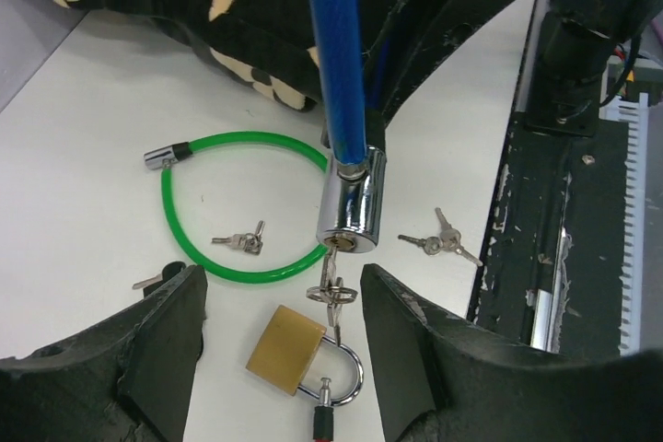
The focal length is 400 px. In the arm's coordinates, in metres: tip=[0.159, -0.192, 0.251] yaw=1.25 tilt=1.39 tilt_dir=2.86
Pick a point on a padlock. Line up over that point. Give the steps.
Padlock: pixel (295, 335)
Going straight down, the gripper lands at: (336, 369)
Gap right in the picture: about -0.035 m
Gap up in the picture: about 0.028 m
Picture right, in the arm's axes = (cos(yaw), sin(yaw)) = (cos(1.25), sin(1.25)) = (0.315, 0.949)
Picture up, in the arm's axes = (-sin(yaw), cos(yaw)) = (-0.949, 0.315)
Move = gap right * picture right + gap up * picture up = -0.035 * (0.315, 0.949) + 0.028 * (-0.949, 0.315) = (-0.038, -0.024) m
Target = tip + move = (0.159, -0.192) + (-0.038, -0.024) = (0.121, -0.216) m
Distance to move = sqrt((-0.038)^2 + (-0.024)^2) = 0.045 m
Lined up to begin with (within 0.02 m)? 0.045 >= 0.02, so no
